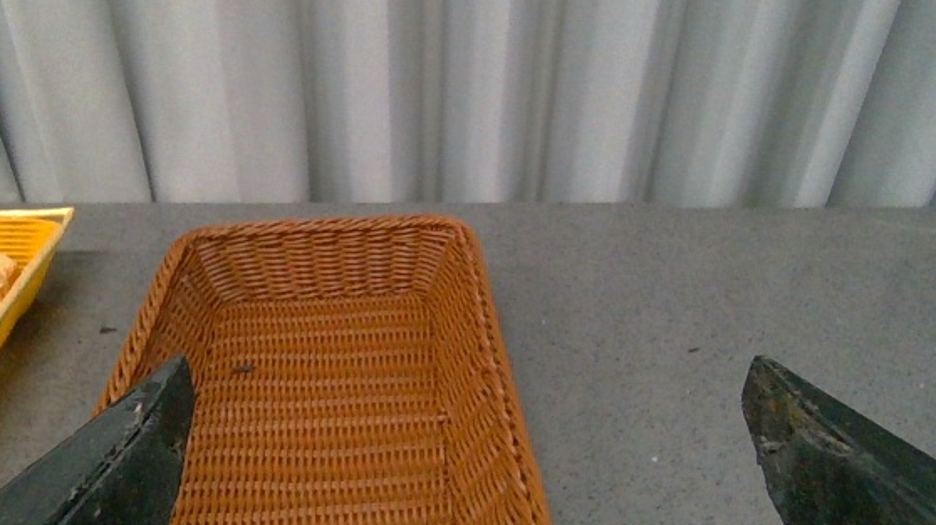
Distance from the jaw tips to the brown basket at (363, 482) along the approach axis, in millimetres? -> about 193 millimetres
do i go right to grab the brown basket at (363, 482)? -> no
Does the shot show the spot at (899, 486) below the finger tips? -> yes
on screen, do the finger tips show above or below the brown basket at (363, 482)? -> above
